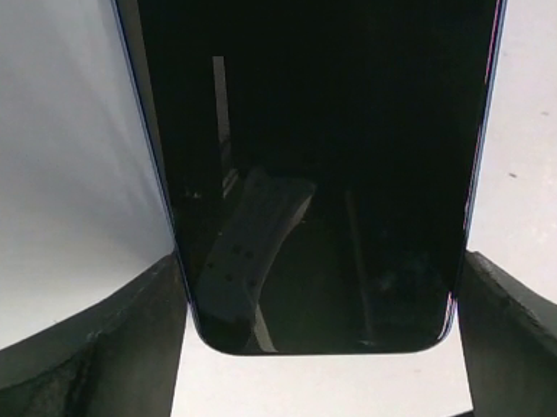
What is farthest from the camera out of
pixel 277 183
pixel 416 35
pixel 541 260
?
pixel 541 260

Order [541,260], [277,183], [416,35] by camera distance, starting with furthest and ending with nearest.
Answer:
[541,260] → [277,183] → [416,35]

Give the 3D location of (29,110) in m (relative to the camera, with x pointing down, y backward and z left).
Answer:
(-0.020, -0.120, 0.051)

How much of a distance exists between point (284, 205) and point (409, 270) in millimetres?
39

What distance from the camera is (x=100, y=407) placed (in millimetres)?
92

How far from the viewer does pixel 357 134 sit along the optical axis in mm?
122

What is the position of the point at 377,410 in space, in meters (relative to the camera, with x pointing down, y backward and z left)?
(0.080, -0.222, -0.039)

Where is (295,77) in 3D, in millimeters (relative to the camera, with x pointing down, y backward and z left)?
(-27, -115, -4)

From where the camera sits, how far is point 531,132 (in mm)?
147

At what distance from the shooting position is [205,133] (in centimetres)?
12.2

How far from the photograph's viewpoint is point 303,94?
4.60 inches

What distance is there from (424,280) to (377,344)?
1.08 inches

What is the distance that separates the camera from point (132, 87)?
0.396 ft

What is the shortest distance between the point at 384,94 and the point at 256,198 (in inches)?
1.51

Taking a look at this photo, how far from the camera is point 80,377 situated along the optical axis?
3.36 inches

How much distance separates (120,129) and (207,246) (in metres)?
0.035

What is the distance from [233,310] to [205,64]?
0.230 ft

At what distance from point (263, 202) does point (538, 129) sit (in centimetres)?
7.8

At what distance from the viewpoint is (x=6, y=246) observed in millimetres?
141

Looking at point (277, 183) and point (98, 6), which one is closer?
point (98, 6)

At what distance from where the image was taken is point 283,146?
0.124 metres

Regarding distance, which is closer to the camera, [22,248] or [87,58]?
[87,58]

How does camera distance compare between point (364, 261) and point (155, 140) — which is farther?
point (364, 261)
